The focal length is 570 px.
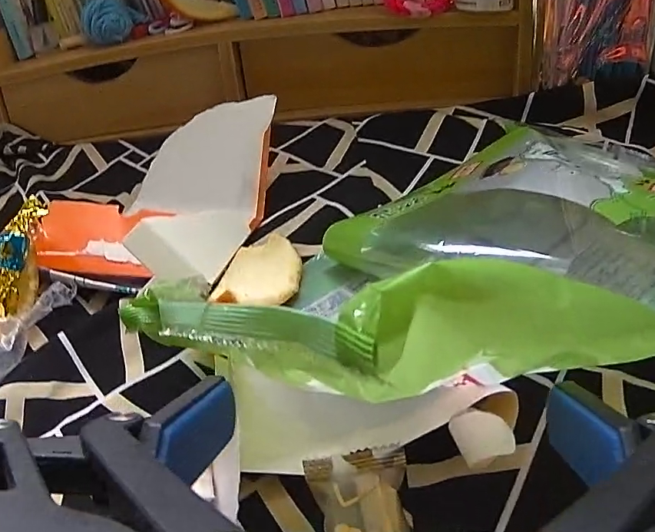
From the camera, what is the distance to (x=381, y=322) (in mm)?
119

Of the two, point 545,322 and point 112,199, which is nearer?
point 545,322

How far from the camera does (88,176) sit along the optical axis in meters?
0.42

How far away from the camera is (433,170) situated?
364 mm

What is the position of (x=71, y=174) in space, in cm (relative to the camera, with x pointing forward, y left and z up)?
(43.0, 21.0, 7.2)

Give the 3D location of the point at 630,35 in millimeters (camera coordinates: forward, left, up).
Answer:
(370, -230, 178)

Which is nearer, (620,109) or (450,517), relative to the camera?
(450,517)

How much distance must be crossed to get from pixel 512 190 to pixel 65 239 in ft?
0.78

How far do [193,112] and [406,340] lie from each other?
1.292ft

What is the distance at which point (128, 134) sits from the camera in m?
0.47

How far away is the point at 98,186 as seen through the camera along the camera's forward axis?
1.344ft

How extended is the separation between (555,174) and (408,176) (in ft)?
0.38

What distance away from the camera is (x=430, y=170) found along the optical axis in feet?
1.19

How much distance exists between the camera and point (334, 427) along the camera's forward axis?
20.2 cm

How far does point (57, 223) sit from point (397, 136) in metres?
0.24

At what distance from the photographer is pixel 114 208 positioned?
1.027 feet

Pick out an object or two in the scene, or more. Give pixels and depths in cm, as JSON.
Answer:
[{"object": "gold wrapper", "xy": [6, 272], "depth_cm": 27.1}, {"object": "small yellow packet", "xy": [359, 495], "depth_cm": 17.5}, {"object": "torn white-and-orange carton", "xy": [210, 196], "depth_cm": 34.6}, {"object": "green snack bag", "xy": [524, 281], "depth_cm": 13.4}]

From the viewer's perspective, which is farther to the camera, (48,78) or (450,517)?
(48,78)
